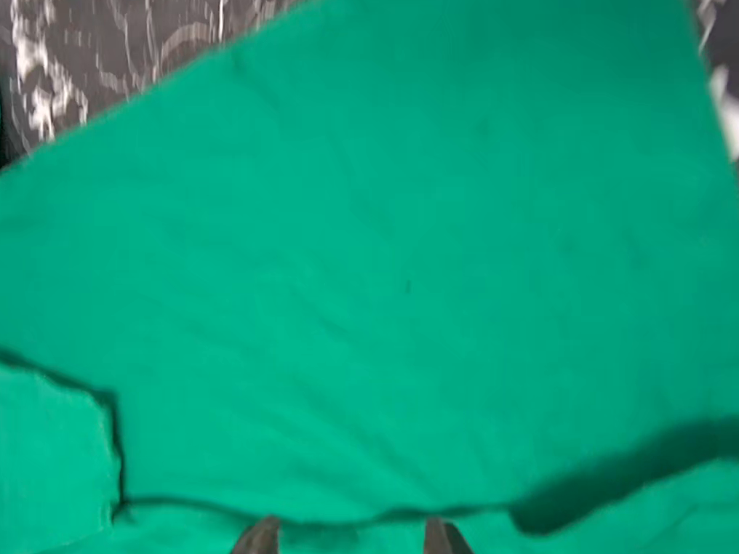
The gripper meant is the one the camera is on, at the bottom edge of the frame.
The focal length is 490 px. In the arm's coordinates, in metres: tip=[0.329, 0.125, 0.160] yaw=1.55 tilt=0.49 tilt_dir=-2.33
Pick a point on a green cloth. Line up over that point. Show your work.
Green cloth: pixel (364, 289)
Going straight down, the gripper lands at: (468, 342)
Offset right in the picture ≈ -0.052 m
Offset up in the picture ≈ 0.020 m
Picture right, in the arm's axes = (cos(yaw), sin(yaw)) = (cos(1.55), sin(1.55)) = (0.021, 1.000)
Picture up, in the arm's axes = (-sin(yaw), cos(yaw)) = (-1.000, 0.021)
Move = offset right × picture right + offset up × picture up = -0.052 × (0.021, 1.000) + 0.020 × (-1.000, 0.021) = (-0.021, -0.052) m
New position = tip + move = (0.329, 0.125) + (-0.021, -0.052) = (0.308, 0.073) m
Length of the move = √((-0.021)² + (-0.052)²) = 0.056 m
Lined up already (within 0.02 m)? 0.056 ≥ 0.02, so no
